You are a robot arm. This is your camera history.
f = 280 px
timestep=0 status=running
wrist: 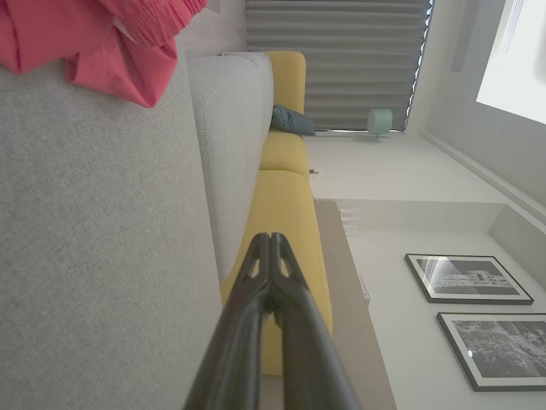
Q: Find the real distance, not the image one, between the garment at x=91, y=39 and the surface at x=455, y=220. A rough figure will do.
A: I'd say 269cm.
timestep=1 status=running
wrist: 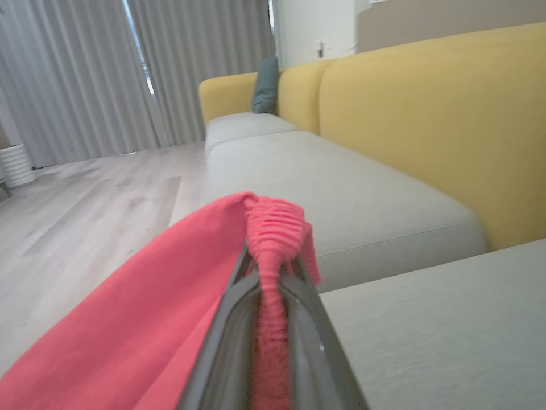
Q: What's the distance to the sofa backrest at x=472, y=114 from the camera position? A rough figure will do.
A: Estimated at 60cm.
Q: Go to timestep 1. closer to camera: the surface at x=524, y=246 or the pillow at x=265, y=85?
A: Closer: the surface at x=524, y=246
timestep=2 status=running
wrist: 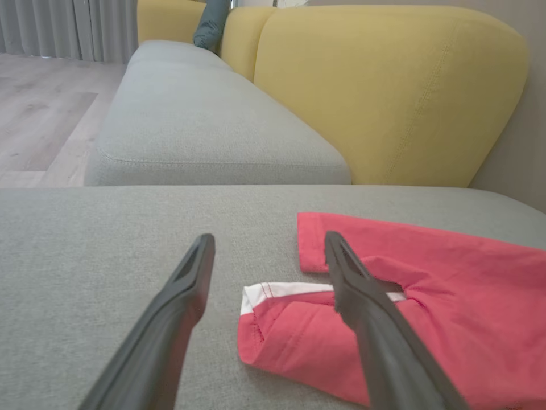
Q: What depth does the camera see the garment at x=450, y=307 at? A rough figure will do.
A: 20cm, roughly.
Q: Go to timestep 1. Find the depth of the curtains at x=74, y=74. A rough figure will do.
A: Approximately 302cm.
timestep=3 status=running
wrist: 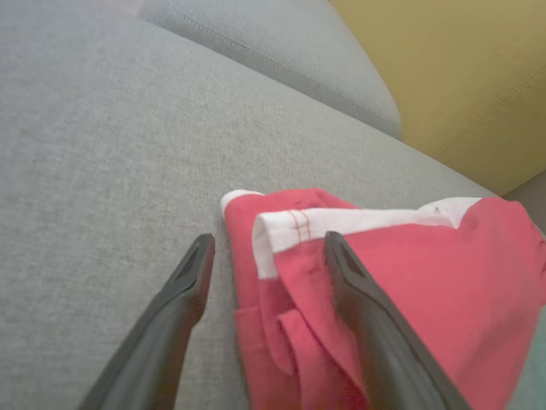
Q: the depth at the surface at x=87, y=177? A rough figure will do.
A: About 13cm.
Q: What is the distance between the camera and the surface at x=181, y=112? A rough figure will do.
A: Around 19cm.
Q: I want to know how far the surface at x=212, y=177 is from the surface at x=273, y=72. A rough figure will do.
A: It comes to 38cm.
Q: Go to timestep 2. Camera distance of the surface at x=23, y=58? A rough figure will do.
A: About 261cm from the camera.
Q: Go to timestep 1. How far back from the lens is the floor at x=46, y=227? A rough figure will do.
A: Roughly 159cm.
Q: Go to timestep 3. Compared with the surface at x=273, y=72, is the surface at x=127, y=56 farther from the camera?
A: No
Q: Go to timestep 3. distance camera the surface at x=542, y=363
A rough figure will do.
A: Close to 22cm.
